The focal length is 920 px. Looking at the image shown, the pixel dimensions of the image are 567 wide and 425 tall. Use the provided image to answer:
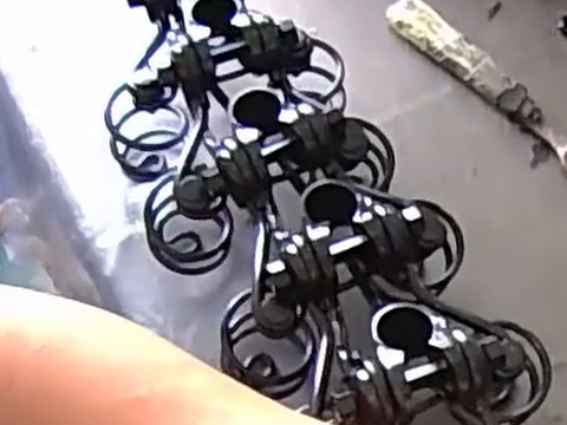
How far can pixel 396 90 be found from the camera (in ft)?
1.83

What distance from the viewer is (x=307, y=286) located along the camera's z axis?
40.1 centimetres

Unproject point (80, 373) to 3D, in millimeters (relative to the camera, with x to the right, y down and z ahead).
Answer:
(-68, 55, 309)

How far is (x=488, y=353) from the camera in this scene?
36.7 cm

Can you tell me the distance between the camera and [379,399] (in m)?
0.35

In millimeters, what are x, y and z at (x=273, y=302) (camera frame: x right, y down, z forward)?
(-4, 40, 399)

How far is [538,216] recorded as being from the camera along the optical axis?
0.51m

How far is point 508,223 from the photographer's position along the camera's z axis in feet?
1.66

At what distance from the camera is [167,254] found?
474mm

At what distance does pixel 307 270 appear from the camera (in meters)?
0.39

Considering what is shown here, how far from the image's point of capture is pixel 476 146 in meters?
0.53
